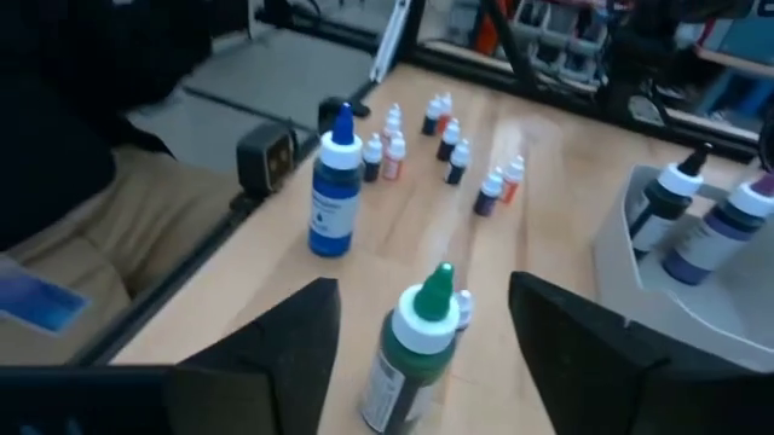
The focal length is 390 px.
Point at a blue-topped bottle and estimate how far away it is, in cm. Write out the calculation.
Pixel: (335, 181)
Edges: (312, 177), (360, 181)
Span in the image = √((360 - 312)² + (181 - 177)²) = 48 px
Physical span ≈ 3.3 cm
Distance from the camera = focal length · physical span / span in the image = 390 · 3.3 / 48 = 26.8 cm
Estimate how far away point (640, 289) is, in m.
0.255
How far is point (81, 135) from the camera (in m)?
0.564
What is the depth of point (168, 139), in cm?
177.9
